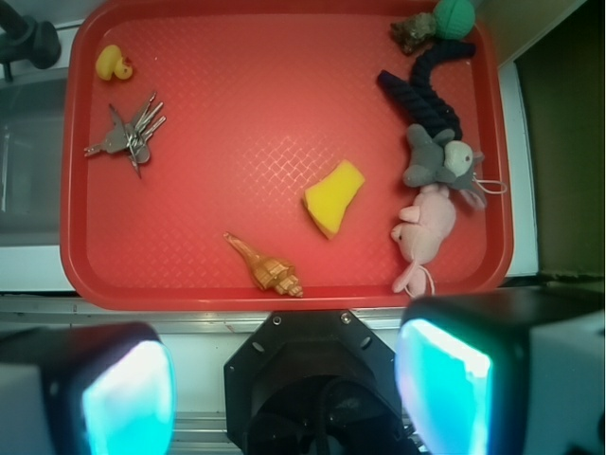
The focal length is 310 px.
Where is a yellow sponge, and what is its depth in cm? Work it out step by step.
Position in the image: (333, 197)
Edge pixels: (313, 218), (364, 178)
Span in pixels = √((364 − 313)² + (218 − 178)²) = 65 px
Actual span ≈ 5.9 cm
Depth = focal length × actual span ÷ span in pixels = 310 × 5.9 ÷ 65 = 28.1 cm
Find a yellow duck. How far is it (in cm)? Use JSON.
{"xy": [114, 65], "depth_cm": 28.0}
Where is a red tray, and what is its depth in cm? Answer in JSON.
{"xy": [72, 190], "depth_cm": 26.9}
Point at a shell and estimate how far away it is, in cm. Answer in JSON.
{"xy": [266, 266], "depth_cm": 26.7}
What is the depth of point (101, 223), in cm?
28.1
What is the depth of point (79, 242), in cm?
27.4
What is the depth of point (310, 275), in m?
0.28
